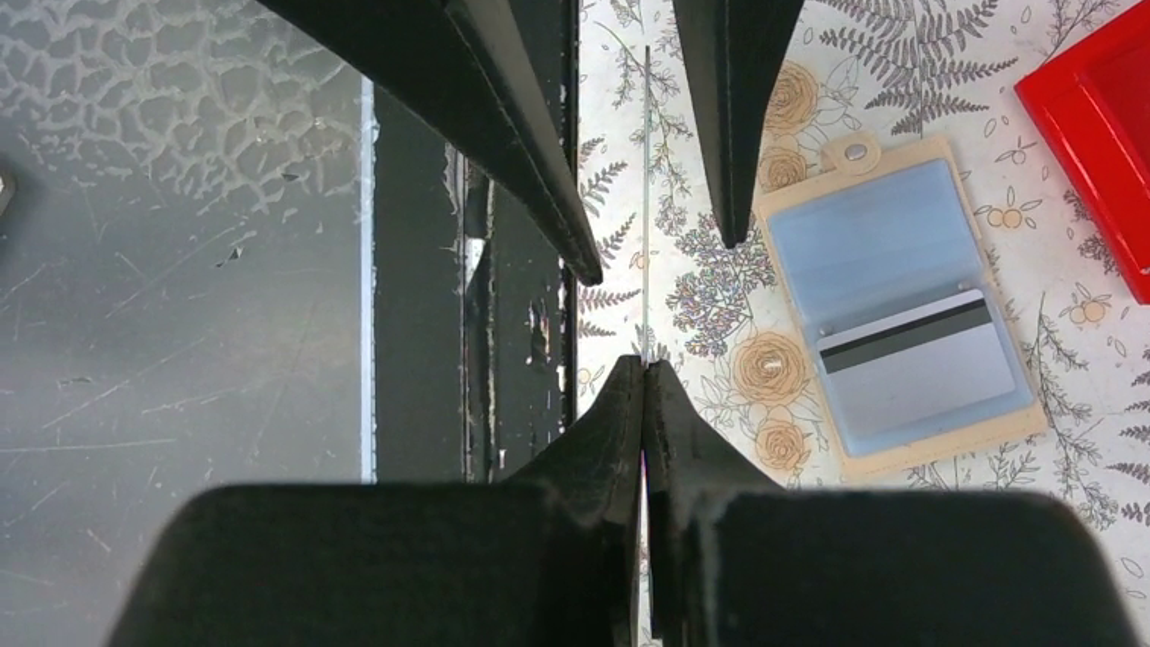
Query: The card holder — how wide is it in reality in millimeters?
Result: It measures about 101 millimeters.
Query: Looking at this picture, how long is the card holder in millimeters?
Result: I'd say 173 millimeters.
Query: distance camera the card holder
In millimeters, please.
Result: It's 335 millimeters away.
